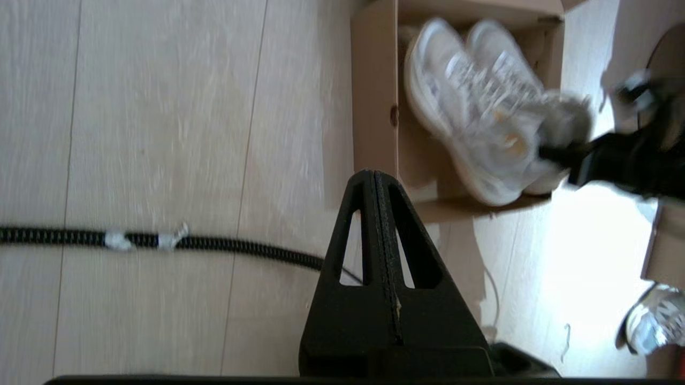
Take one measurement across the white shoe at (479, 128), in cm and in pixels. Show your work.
Physical span ≈ 25.5 cm
Edges: (406, 56), (532, 181)
Span in pixels = sqrt((532 - 406)^2 + (181 - 56)^2) = 177 px
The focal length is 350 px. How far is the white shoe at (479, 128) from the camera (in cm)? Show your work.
Depth = focal length * physical span / span in pixels = 350 * 25.5 / 177 = 50.4 cm
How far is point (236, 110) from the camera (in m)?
0.48
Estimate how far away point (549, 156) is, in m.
0.47
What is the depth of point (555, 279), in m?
0.87
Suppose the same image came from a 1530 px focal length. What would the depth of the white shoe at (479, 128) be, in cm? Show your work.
Depth = focal length * physical span / span in pixels = 1530 * 25.5 / 177 = 220.4 cm
